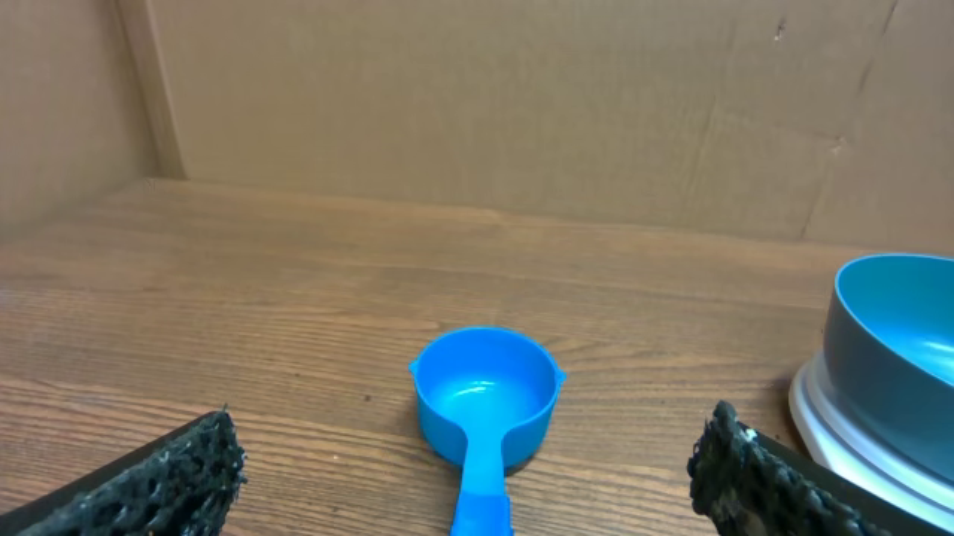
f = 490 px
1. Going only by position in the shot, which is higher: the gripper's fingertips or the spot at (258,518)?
the gripper's fingertips
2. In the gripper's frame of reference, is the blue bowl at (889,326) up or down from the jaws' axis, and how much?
down: 110 mm
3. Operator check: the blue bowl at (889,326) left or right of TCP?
right
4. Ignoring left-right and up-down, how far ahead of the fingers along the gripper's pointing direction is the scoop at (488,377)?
198 mm
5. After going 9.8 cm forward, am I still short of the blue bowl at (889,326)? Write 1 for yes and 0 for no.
1
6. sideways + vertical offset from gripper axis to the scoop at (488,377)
right: 7 mm and down: 143 mm
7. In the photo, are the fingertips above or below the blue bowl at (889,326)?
below
